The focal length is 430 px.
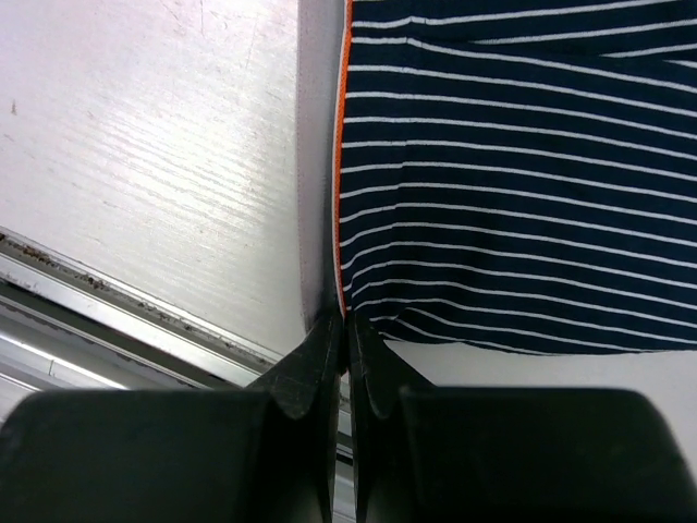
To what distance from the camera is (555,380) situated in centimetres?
16.0

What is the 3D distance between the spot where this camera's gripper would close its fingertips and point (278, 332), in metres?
0.025

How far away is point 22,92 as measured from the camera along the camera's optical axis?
13.7 cm

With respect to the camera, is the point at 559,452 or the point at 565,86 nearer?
the point at 559,452

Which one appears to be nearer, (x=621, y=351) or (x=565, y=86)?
(x=565, y=86)

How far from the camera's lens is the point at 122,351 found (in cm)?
16.5

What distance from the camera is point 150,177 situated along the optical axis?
0.470 ft

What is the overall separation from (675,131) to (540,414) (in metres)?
0.132

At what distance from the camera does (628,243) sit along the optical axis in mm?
136

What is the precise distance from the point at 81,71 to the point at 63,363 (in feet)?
0.355

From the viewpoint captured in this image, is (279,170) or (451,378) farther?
(451,378)

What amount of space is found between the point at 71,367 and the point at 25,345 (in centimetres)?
1.9

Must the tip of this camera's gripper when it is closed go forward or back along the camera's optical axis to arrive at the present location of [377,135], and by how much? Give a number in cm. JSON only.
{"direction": "back", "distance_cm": 2.3}

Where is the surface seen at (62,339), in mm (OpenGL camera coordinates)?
(-109, -31, -164)

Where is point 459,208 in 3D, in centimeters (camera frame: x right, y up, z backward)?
(3.5, 1.6, -13.4)

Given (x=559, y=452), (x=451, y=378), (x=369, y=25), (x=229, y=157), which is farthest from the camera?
(x=451, y=378)

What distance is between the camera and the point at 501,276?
0.141m

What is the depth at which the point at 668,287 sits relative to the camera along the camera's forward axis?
0.458 feet

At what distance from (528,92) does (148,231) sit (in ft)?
0.426

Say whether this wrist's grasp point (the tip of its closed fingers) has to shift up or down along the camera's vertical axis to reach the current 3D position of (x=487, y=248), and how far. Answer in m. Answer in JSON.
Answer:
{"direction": "up", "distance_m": 0.022}

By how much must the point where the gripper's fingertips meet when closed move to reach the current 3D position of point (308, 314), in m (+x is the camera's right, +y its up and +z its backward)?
(-0.010, 0.000, -0.003)

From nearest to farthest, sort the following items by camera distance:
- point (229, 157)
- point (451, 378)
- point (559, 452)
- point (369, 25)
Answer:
point (559, 452) → point (369, 25) → point (229, 157) → point (451, 378)

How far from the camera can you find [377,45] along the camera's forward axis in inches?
4.73

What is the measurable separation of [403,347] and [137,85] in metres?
0.125

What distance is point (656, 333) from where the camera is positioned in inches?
5.76

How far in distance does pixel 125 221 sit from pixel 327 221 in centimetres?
7.1

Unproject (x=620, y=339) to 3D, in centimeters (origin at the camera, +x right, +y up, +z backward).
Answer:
(9.5, -2.8, -14.8)
